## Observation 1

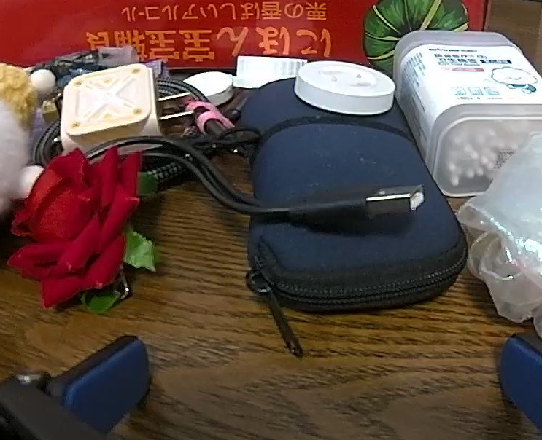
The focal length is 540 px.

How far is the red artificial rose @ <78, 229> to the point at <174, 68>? 175 millimetres
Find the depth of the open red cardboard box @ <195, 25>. 291 millimetres
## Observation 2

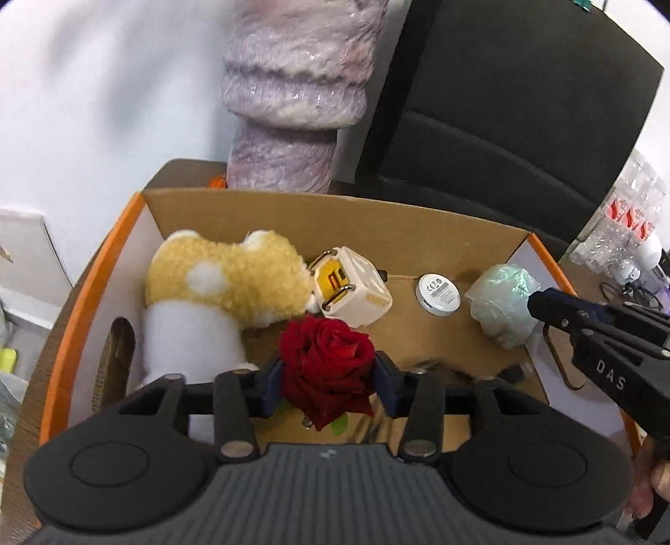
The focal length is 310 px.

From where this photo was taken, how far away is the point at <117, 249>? 135 millimetres
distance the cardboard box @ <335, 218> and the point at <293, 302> 68 millimetres
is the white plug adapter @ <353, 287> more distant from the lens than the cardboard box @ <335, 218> nope
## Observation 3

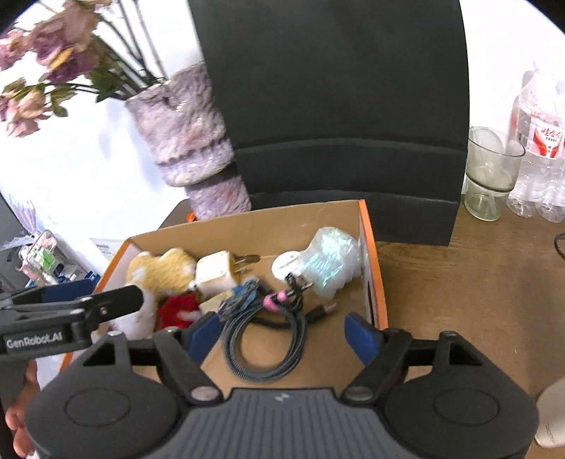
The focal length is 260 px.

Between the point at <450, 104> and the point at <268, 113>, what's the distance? 172 millimetres
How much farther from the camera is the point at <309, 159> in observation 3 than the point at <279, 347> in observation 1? 103 millimetres
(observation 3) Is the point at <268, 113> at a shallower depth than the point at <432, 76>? nope
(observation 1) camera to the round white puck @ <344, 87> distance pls 201 millimetres
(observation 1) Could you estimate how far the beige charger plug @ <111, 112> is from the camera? 214 millimetres
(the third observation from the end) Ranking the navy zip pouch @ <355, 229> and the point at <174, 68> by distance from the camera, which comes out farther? the point at <174, 68>
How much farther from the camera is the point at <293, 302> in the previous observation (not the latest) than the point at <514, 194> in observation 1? 39 millimetres
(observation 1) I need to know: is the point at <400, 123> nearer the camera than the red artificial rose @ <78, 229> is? nope
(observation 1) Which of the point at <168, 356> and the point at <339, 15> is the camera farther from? the point at <339, 15>
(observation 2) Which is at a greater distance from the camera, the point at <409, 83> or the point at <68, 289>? the point at <68, 289>
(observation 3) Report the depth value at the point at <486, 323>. 191 millimetres
